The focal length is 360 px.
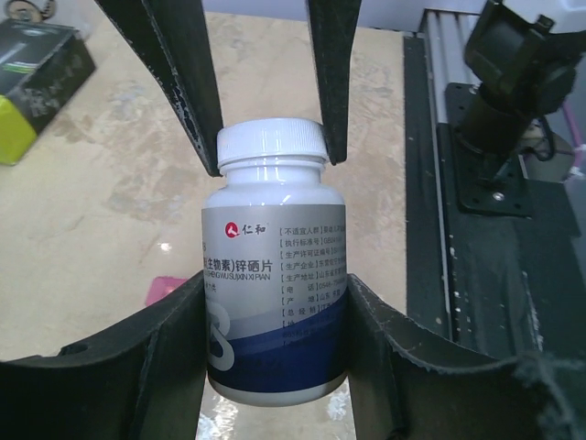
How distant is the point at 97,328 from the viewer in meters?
0.283

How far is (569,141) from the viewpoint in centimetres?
40.5

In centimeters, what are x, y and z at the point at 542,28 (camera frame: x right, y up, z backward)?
(17.9, 14.2, -25.9)

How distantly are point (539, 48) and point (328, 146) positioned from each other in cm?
24.2

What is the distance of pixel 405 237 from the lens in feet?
1.114

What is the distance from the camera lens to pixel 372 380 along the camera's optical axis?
3.47 inches

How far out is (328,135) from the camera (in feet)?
0.395

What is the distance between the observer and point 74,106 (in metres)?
0.430

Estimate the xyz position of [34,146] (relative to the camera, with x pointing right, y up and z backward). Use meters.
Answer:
(-0.294, 0.085, -0.392)

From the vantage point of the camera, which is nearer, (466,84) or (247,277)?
(247,277)

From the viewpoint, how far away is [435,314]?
29.8 centimetres

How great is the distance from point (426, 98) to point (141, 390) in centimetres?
47.1

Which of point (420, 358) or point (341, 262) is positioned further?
point (341, 262)

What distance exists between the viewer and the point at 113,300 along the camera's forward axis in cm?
29.7

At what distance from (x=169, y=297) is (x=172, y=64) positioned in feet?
0.232

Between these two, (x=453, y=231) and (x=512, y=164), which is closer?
(x=453, y=231)

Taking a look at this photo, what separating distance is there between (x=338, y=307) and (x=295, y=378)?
0.025 metres
